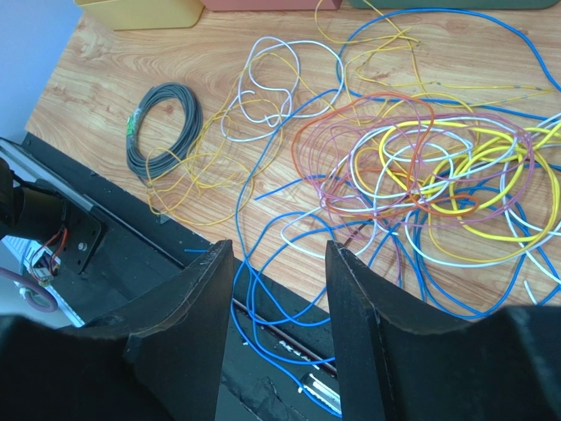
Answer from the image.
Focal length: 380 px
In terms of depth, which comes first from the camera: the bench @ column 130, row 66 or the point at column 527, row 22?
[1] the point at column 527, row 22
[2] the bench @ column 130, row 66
[1] the point at column 527, row 22
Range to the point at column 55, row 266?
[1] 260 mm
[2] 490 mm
[2] 490 mm
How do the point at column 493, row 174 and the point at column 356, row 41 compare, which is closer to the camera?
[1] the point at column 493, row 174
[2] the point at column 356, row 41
[1] the point at column 493, row 174
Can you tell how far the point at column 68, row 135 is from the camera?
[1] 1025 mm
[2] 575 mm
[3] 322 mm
[2] 575 mm
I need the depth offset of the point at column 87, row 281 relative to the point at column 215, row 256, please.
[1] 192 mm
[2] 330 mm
[2] 330 mm
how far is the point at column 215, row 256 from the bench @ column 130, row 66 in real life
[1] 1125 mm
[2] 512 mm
[2] 512 mm
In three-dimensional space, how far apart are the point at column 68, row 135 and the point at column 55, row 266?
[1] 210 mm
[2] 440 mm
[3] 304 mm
[1] 210 mm
